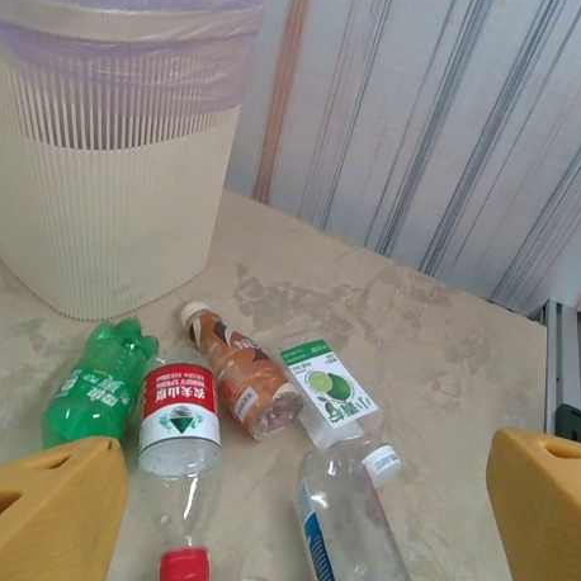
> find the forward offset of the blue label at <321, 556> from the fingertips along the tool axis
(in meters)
0.154m
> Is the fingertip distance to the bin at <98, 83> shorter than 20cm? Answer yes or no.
No
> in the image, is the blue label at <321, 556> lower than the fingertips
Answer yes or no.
Yes
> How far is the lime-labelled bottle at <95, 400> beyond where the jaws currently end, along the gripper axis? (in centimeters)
22.0cm
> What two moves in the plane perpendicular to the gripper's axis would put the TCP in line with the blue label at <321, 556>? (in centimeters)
1.5cm right / 25.8cm down
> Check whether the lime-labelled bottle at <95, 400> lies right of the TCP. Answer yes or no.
No
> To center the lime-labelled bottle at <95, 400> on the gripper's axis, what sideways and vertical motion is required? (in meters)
0.154m left / 0.176m down
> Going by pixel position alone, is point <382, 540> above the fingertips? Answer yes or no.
No
